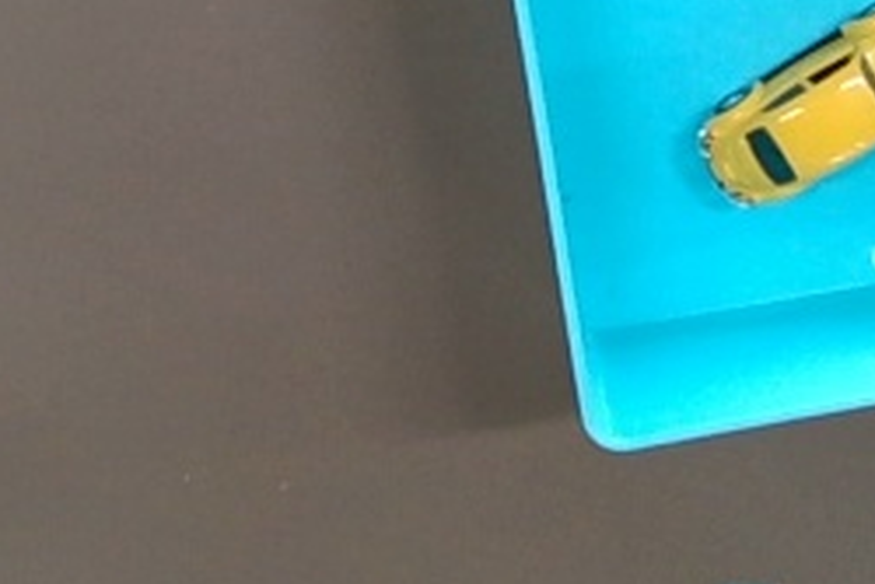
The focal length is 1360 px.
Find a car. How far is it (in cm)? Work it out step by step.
Position in the image: (824, 99)
Endpoints: (796, 56), (861, 156)
Size in the image = sqrt((861 - 796)^2 + (156 - 56)^2) = 119 px
Actual size: about 4.7 cm
Depth = focal length * actual size / size in the image = 1360 * 4.7 / 119 = 53.7 cm
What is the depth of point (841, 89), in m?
0.531
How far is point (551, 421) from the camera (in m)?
0.595
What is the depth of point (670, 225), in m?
0.577
